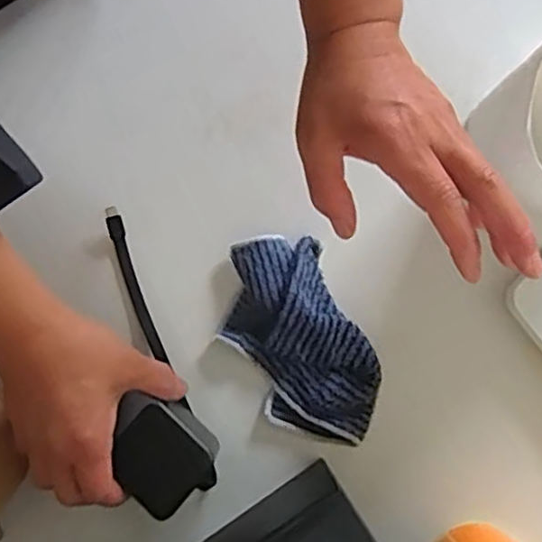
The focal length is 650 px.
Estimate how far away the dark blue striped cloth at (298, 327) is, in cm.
45.6
